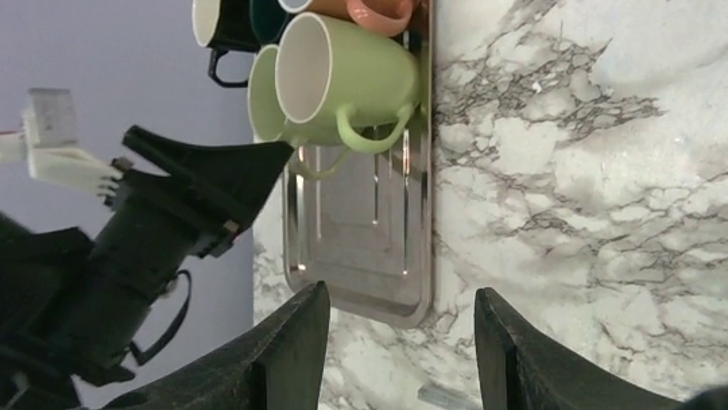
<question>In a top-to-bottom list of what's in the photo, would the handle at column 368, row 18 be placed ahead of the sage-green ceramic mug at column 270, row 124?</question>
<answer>Yes.</answer>
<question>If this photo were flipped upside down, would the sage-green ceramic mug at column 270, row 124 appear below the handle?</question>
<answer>No.</answer>
